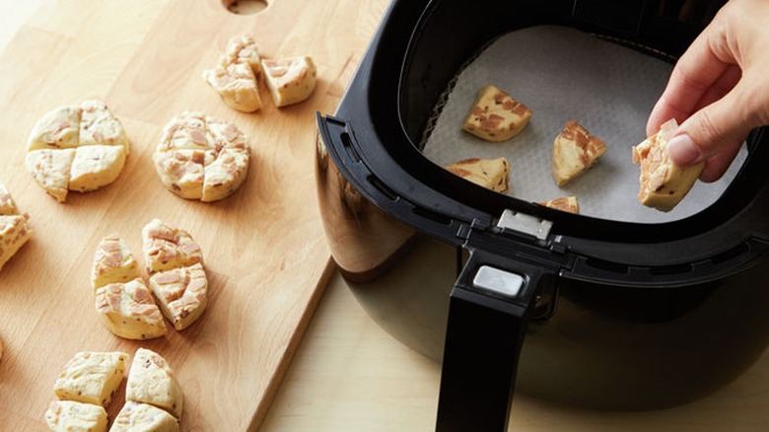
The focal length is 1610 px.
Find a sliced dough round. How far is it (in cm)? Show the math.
Position in the image: (77, 149)
Edges: (30, 172), (122, 127)
Size in pixels = √((122 − 30)² + (172 − 127)²) = 102 px
True size ≈ 6.6 cm
Depth = focal length × true size / size in pixels = 1610 × 6.6 / 102 = 104.2 cm
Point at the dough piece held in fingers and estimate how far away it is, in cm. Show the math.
Position in the image: (663, 171)
Edges: (660, 126), (667, 210)
Size in pixels = √((667 − 660)² + (210 − 126)²) = 84 px
True size ≈ 4.5 cm
Depth = focal length × true size / size in pixels = 1610 × 4.5 / 84 = 86.2 cm
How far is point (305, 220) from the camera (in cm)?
101.1
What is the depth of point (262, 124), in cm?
106.0
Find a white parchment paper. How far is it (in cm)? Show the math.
Position in the image: (557, 100)
Edges: (459, 76), (729, 182)
Size in pixels = √((729 − 459)² + (182 − 76)²) = 290 px
True size ≈ 17.9 cm
Depth = focal length × true size / size in pixels = 1610 × 17.9 / 290 = 99.4 cm
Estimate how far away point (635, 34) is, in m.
0.997
